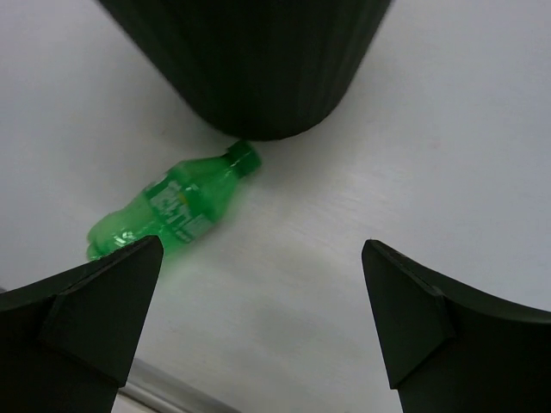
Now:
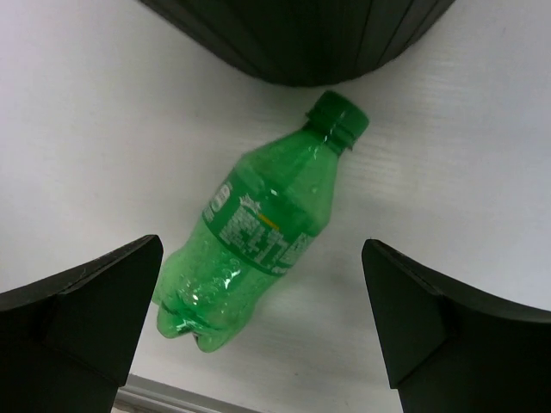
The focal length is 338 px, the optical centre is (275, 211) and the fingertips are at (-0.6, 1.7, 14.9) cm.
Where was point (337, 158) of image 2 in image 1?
[237, 180]
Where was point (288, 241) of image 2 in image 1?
[192, 215]
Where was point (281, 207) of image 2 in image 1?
[195, 195]
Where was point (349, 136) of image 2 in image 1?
[247, 168]
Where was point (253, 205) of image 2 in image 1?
[176, 187]
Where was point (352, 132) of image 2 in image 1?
[249, 166]
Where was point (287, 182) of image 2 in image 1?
[203, 182]
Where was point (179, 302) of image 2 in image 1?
[107, 242]
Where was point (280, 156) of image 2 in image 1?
[204, 167]
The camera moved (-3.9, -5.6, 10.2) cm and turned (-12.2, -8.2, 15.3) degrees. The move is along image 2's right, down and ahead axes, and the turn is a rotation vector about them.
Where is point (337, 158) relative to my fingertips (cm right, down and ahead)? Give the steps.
Same point in image 1: (237, 180)
Lens distortion: small
Without the rotation = (237, 180) rotated by (12.2, 8.2, -15.3) degrees = (268, 111)
Parallax in x = 268 - 337 = -69 px
Pixels from centre = 268 - 275 = -7 px
Depth = (focal length · move right - pixels from centre · move ahead) / parallax = (338 · (-3.9) - (-7) · 10.2) / (-69) = (-1318.2 - (-71.4)) / (-69) = -1246.8 / (-69) = 18.1 cm
Right of the camera = (x - centre x) · depth / focal length = (337 - 275) · 18.1 / 338 = 3.3 cm
Down from the camera = (y - centre y) · depth / focal length = (158 - 211) · 18.1 / 338 = -2.8 cm
From the fingertips = (right, down, depth) - fingertips = (3.3, -2.8, 18.1) - (-0.6, 1.7, 14.9) = (3.9, -4.5, 3.2) cm
Between the fingers? no
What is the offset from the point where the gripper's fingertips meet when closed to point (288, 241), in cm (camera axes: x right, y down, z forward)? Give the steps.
Same point in image 1: (192, 215)
Lens distortion: small
Without the rotation = (192, 215) rotated by (12.2, 8.2, -15.3) degrees = (235, 159)
Parallax in y = 159 - 241 = -82 px
Pixels from centre = 159 - 211 = -52 px
Depth = (focal length · move down - pixels from centre · move ahead) / parallax = (338 · (-5.6) - (-52) · 10.2) / (-82) = (-1892.8 - (-530.4)) / (-82) = -1362.4 / (-82) = 16.6 cm
Right of the camera = (x - centre x) · depth / focal length = (288 - 275) · 16.6 / 338 = 0.6 cm
Down from the camera = (y - centre y) · depth / focal length = (241 - 211) · 16.6 / 338 = 1.5 cm
From the fingertips = (right, down, depth) - fingertips = (0.6, 1.5, 16.6) - (-0.6, 1.7, 14.9) = (1.2, -0.2, 1.7) cm
Between the fingers? maybe
